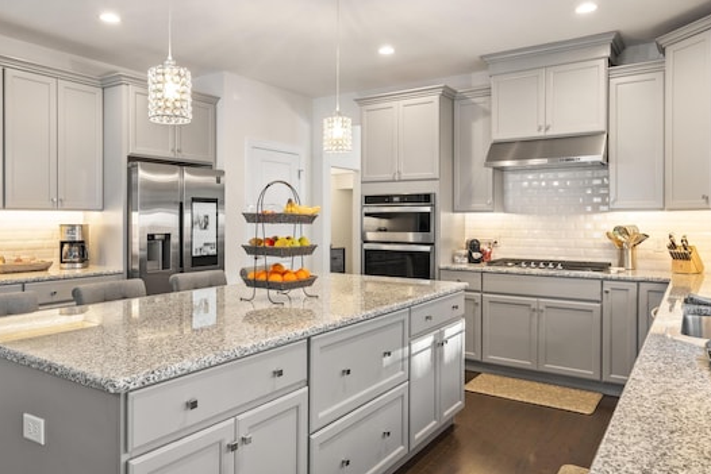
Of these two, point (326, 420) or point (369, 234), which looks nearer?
point (326, 420)

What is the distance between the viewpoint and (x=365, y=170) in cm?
526

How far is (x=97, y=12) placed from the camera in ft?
12.0

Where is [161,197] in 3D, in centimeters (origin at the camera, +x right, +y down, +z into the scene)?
(-160, -32, 448)

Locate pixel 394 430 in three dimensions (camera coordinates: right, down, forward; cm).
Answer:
(18, 93, 264)

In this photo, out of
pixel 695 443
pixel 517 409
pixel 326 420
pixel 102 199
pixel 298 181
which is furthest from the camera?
pixel 298 181

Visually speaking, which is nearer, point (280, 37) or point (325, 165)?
point (280, 37)

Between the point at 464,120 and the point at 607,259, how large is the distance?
1.72 m

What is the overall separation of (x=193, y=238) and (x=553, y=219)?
10.4ft

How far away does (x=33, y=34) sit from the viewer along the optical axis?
4.05 m

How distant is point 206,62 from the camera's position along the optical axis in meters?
4.86

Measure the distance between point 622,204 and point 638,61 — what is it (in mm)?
1161

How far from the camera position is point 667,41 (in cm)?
393

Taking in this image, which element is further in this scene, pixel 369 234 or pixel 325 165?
pixel 325 165

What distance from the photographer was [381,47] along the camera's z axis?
4445 millimetres

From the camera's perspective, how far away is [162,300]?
2.63 meters

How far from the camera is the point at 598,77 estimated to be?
4.23 m

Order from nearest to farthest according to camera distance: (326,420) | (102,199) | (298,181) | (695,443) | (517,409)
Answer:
(695,443)
(326,420)
(517,409)
(102,199)
(298,181)

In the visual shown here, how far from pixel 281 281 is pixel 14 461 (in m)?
1.17

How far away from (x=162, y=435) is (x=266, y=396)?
1.42ft

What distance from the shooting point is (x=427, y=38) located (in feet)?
13.9

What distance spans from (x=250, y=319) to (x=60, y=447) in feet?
2.68

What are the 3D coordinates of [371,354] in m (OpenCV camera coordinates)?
(0.07, 0.52, 2.44)
